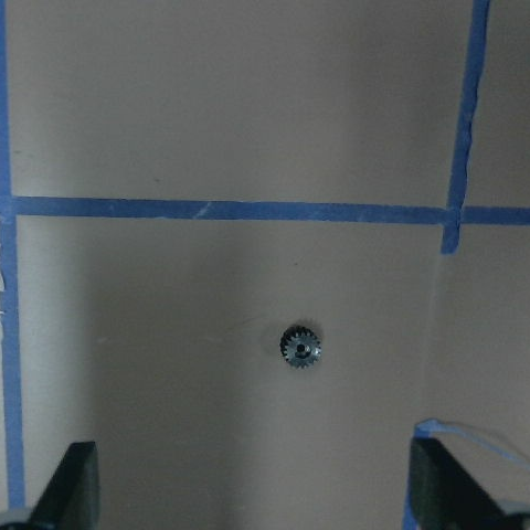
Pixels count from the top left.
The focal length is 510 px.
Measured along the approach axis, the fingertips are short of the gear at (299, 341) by 5.0 inches.
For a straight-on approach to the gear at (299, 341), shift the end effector 1.4 inches right and 0.0 inches up.
